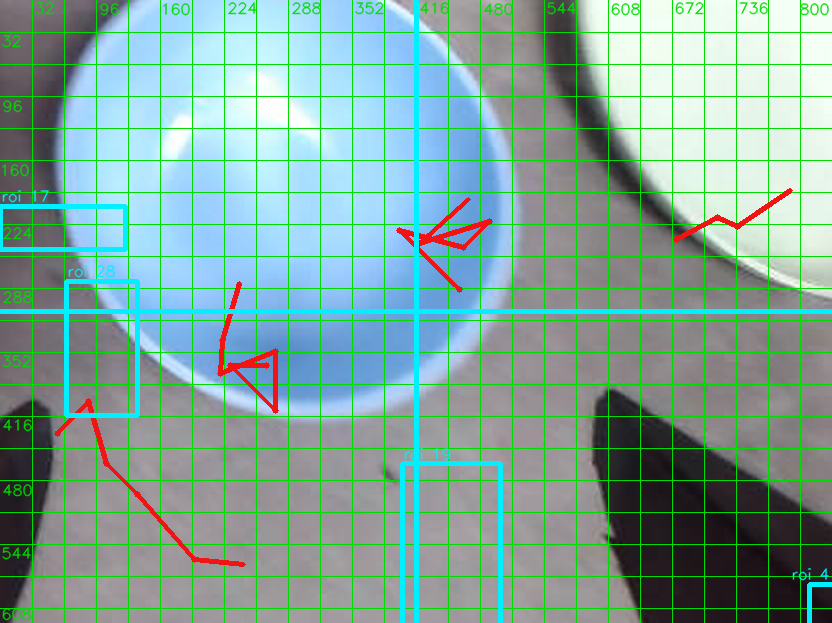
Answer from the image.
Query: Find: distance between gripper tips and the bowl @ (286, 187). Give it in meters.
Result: 0.206 meters
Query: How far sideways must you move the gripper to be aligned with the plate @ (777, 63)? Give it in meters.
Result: 0.199 meters right
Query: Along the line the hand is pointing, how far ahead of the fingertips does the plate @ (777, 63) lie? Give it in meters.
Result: 0.308 meters
